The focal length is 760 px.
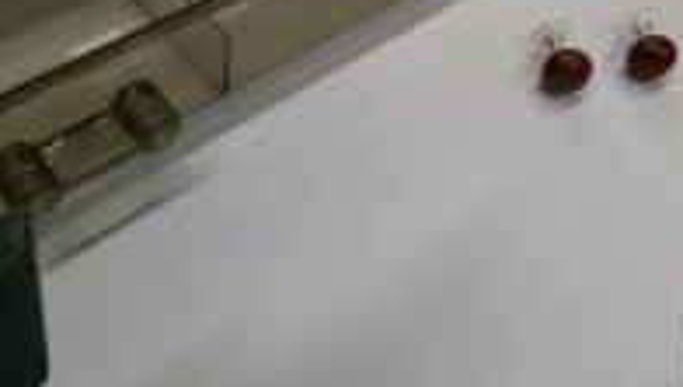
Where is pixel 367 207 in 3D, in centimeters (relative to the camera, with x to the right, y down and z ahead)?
(0.5, 0.3, 15.5)

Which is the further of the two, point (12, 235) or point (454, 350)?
point (454, 350)

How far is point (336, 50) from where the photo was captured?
179 millimetres

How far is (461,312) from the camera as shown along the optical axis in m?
0.144

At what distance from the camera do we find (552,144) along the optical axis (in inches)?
6.76

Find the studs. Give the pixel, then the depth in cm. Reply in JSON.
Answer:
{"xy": [653, 57], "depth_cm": 18.0}

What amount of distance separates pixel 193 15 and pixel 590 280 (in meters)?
0.092

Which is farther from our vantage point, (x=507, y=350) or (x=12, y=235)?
(x=507, y=350)

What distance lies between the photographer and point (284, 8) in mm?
155

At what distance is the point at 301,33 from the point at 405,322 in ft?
0.224

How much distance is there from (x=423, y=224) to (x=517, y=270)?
20 millimetres

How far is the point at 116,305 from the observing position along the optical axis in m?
0.135

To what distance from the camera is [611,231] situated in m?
0.160

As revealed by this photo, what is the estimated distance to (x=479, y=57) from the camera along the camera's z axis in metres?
0.184

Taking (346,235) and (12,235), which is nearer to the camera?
(12,235)

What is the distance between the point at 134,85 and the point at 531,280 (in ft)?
0.278

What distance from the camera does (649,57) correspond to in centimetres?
18.0

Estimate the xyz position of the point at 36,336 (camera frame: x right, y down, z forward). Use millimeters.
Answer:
(-34, 16, 82)
